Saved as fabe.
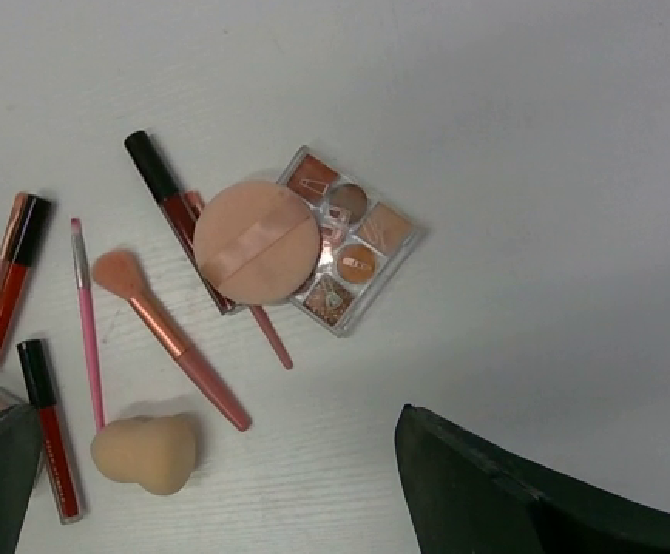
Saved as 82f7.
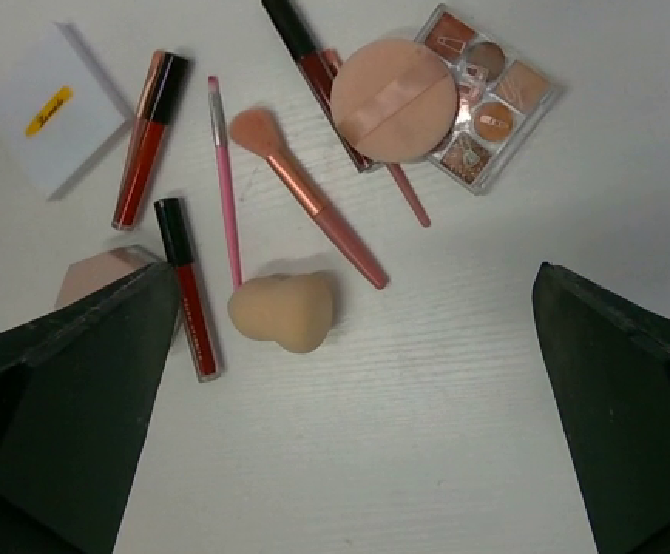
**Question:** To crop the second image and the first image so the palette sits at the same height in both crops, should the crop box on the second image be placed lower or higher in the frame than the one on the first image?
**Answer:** Higher.

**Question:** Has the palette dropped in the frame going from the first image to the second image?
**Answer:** No.

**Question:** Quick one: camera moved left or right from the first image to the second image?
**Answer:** Left.

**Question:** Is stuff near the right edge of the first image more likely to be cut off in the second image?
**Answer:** Yes.

